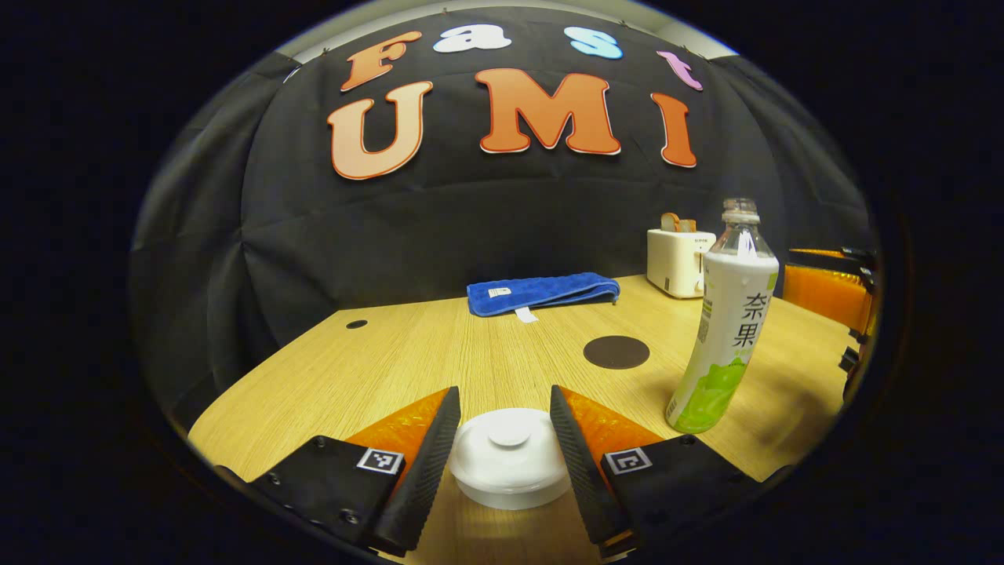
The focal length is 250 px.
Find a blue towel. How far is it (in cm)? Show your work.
Position in the image: (496, 297)
Opposite edges: (468, 301), (618, 284)
Span in pixels = sqrt((618 - 468)^2 + (301 - 284)^2) = 151 px
True span ≈ 34.7 cm
Depth = focal length * true span / span in pixels = 250 * 34.7 / 151 = 57.5 cm
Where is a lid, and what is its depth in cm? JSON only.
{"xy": [507, 464], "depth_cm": 10.0}
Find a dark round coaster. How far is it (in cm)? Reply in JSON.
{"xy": [615, 351], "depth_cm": 32.0}
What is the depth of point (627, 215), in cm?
56.4
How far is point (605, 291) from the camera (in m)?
0.51
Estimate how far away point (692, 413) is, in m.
0.14
